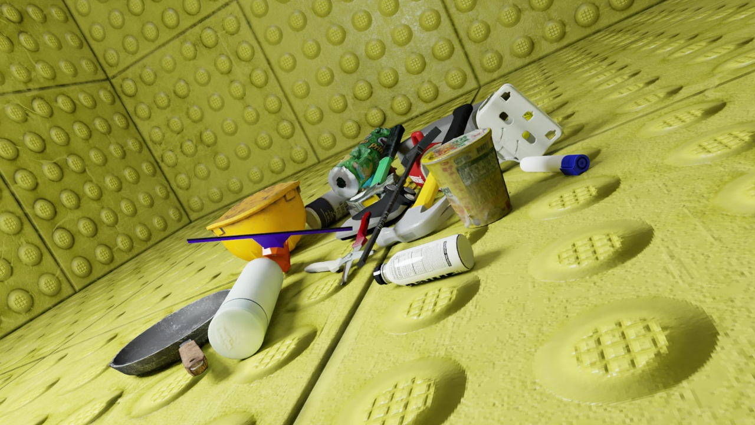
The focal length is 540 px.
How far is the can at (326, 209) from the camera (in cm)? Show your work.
Edges: (306, 224), (346, 199)
Physical span across the view ≈ 10.3 cm
Span in the image = √((346 − 306)² + (224 − 199)²) = 47 px
Depth = focal length × physical span / span in the image = 540 × 10.3 / 47 = 118.3 cm
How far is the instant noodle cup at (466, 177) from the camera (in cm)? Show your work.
Edges: (453, 138), (489, 223)
Physical span across the view ≈ 12.1 cm
Span in the image = √((489 − 453)² + (223 − 138)²) = 92 px
Depth = focal length × physical span / span in the image = 540 × 12.1 / 92 = 71.0 cm
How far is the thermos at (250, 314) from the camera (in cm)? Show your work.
Edges: (275, 262), (222, 356)
Physical span across the view ≈ 14.9 cm
Span in the image = √((275 − 222)² + (356 − 262)²) = 108 px
Depth = focal length × physical span / span in the image = 540 × 14.9 / 108 = 74.5 cm
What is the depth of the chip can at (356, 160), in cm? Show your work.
Edges: (330, 186), (390, 130)
Physical span across the view ≈ 18.0 cm
Span in the image = √((390 − 330)² + (186 − 130)²) = 82 px
Depth = focal length × physical span / span in the image = 540 × 18.0 / 82 = 118.5 cm
